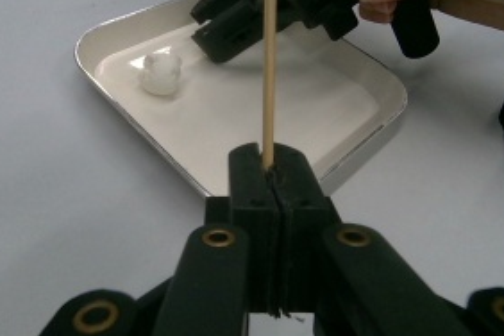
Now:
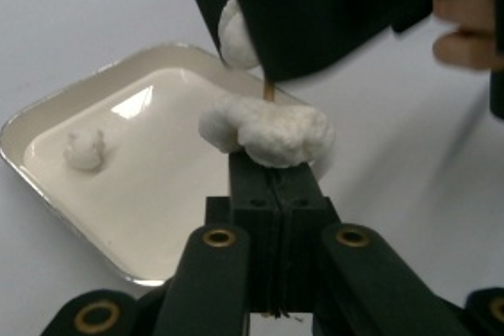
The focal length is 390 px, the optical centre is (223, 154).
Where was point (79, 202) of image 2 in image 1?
[156, 123]
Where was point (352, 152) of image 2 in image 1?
[421, 120]
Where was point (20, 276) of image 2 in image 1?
[99, 183]
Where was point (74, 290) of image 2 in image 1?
[152, 204]
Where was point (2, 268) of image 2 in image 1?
[81, 173]
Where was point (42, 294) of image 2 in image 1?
[121, 202]
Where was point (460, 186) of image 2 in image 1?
out of view
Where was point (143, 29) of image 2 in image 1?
out of view
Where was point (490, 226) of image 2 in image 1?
out of view
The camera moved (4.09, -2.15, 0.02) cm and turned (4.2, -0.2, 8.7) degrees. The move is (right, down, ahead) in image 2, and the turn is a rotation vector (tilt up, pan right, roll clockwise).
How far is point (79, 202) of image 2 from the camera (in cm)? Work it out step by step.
Match in image 1: (156, 123)
Lens distortion: small
With the camera's turn undone = (156, 123) rotated by (-4.2, 0.2, -8.7) degrees = (156, 162)
Disparity in x = 156 - 79 = 77 px
Pixels from centre = 156 - 223 = -67 px
Depth = (focal length * move right - pixels from centre * move ahead) / disparity = (390 * 4.09 - (-67) * 0.02) / 77 = (1595.1 - (-1.34)) / 77 = 1596.44 / 77 = 20.7 cm
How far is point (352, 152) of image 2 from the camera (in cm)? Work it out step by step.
Match in image 1: (421, 120)
Lens distortion: small
With the camera's turn undone = (421, 120) rotated by (-4.2, 0.2, -8.7) degrees = (416, 119)
Disparity in x = 416 - 352 = 64 px
Pixels from centre = 416 - 223 = 193 px
Depth = (focal length * move right - pixels from centre * move ahead) / disparity = (390 * 4.09 - 193 * 0.02) / 64 = (1595.1 - 3.86) / 64 = 1591.24 / 64 = 24.9 cm
